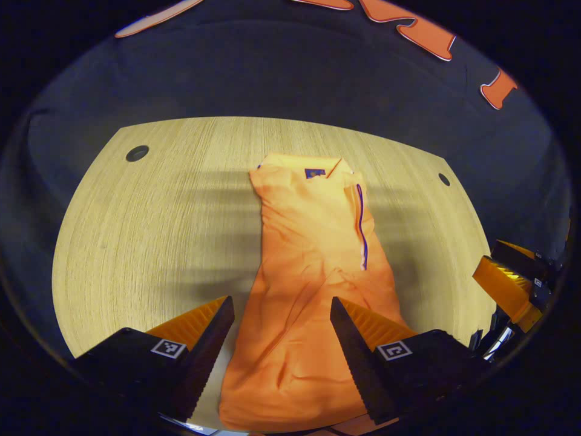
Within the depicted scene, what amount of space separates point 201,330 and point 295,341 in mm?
157

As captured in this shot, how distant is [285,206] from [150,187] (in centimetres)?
25.5

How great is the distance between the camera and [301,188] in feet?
1.061

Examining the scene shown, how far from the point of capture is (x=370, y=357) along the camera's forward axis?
65mm

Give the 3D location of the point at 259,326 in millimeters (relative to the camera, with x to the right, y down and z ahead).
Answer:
(-37, 151, 200)

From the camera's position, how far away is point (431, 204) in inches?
15.78

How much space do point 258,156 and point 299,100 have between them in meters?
0.196

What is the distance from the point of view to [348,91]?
0.348m

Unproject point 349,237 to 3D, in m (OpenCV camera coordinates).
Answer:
(0.094, 0.034, 0.295)

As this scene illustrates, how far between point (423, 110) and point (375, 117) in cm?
16.5

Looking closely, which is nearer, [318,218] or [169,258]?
[169,258]

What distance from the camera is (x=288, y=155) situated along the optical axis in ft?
1.213

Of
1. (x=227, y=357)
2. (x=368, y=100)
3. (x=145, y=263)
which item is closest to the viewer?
(x=227, y=357)

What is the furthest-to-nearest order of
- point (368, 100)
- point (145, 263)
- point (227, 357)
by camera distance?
point (368, 100) > point (145, 263) > point (227, 357)

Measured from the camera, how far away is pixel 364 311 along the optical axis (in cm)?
11.8

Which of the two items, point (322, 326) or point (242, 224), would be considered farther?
point (242, 224)

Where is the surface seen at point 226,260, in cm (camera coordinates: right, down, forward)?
(-8.6, 6.5, 24.4)

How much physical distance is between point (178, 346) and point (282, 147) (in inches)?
16.61

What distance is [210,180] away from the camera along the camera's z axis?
316 mm

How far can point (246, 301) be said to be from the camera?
0.721 ft

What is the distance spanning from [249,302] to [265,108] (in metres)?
0.465

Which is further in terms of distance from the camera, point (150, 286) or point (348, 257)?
point (348, 257)

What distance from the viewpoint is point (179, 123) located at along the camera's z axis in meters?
0.400
